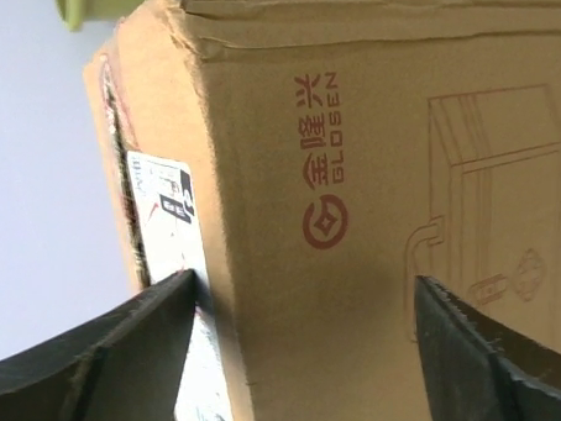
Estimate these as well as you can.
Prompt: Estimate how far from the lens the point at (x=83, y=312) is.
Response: It's 52.9 centimetres away.

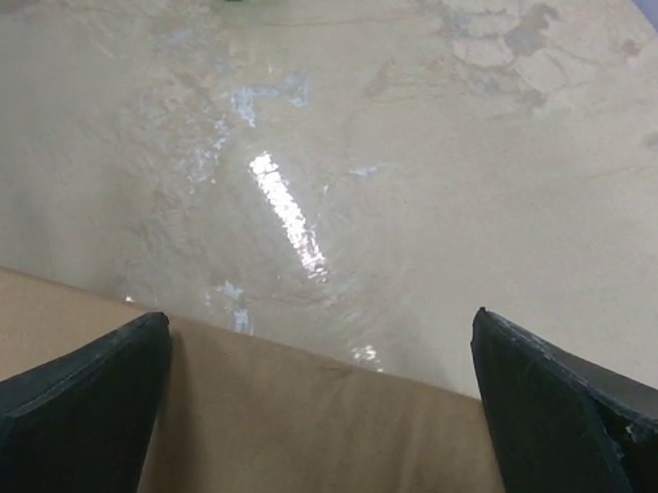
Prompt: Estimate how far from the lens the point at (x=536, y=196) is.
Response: It's 35.1 centimetres away.

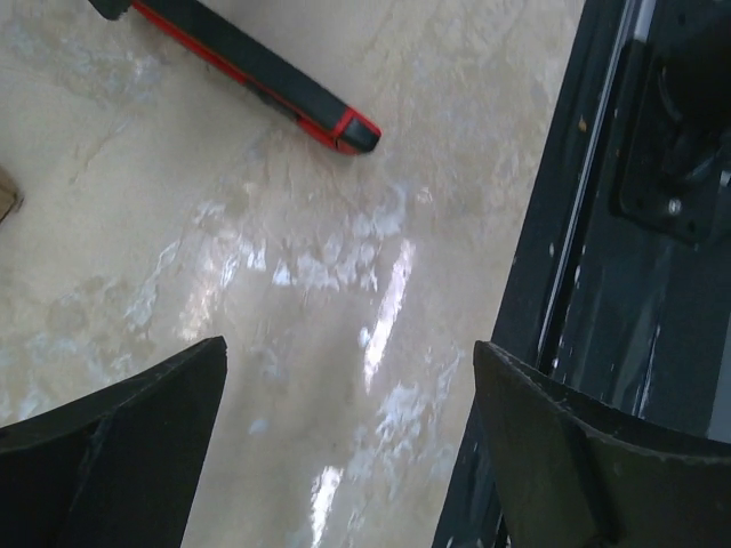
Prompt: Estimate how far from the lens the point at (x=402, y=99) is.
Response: It's 26.4 centimetres away.

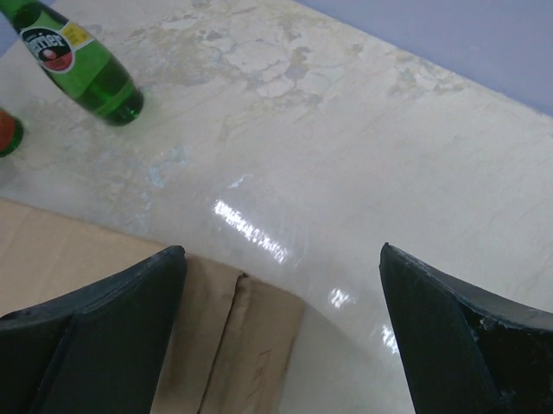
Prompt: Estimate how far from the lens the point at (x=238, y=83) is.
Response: It's 40.6 centimetres away.

